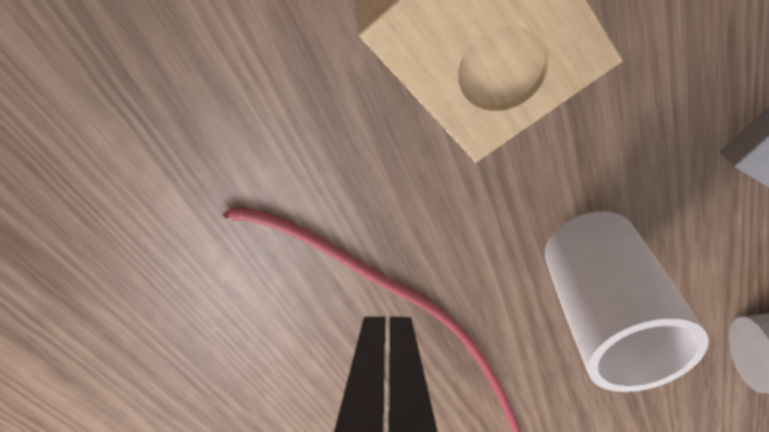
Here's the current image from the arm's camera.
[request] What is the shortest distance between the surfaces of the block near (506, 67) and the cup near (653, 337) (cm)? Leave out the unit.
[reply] 9
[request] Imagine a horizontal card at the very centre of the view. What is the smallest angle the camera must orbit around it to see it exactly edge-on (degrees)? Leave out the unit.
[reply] 50
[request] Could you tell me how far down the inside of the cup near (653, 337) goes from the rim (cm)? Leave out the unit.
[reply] 7
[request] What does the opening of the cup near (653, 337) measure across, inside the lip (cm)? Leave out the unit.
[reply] 4
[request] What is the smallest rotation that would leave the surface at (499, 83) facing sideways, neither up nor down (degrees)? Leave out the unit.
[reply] 90
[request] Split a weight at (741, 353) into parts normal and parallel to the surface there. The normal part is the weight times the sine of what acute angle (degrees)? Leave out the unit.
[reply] 0
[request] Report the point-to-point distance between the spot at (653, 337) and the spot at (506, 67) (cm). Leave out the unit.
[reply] 16
